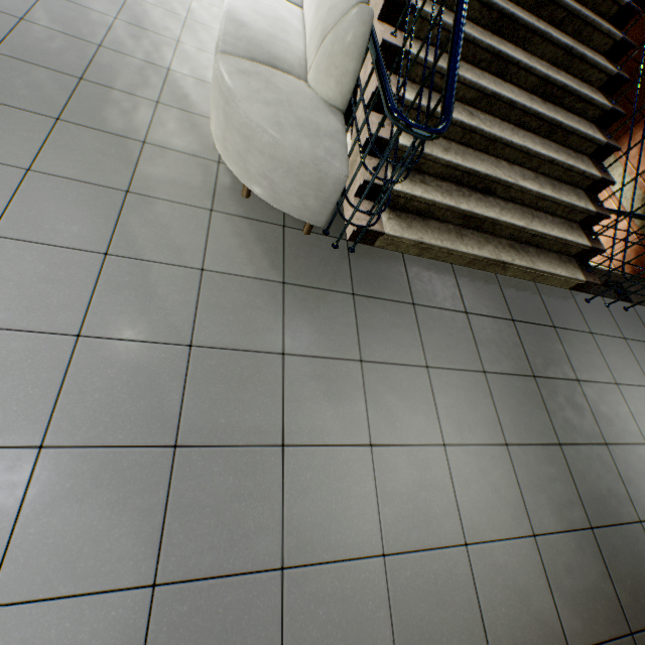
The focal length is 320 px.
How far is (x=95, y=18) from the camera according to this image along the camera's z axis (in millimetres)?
2701

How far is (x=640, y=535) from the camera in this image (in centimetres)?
215

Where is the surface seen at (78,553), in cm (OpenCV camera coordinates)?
(-91, 86, 120)

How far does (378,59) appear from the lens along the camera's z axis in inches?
72.9

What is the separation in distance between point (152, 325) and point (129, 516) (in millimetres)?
868

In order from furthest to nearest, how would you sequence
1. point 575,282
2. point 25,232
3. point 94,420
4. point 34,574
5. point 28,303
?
1. point 575,282
2. point 25,232
3. point 28,303
4. point 94,420
5. point 34,574

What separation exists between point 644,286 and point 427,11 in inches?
123

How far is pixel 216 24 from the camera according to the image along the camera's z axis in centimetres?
334

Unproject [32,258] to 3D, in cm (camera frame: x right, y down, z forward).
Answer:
(-147, -32, 163)

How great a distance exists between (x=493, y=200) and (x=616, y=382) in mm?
1946

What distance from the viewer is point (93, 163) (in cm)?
202

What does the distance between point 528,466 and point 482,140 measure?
102 inches

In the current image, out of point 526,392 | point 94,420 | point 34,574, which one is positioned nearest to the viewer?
point 34,574

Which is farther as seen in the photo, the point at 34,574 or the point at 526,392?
the point at 526,392

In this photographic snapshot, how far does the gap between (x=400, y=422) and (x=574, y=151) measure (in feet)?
11.0

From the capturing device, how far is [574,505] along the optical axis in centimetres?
208

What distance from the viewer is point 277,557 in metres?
1.41

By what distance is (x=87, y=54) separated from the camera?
246 cm

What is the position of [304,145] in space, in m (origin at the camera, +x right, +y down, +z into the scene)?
(-0.10, -1.02, 1.85)

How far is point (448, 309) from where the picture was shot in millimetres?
2535

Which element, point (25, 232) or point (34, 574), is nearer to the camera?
point (34, 574)

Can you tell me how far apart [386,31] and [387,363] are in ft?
8.11

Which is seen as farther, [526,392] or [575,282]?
[575,282]
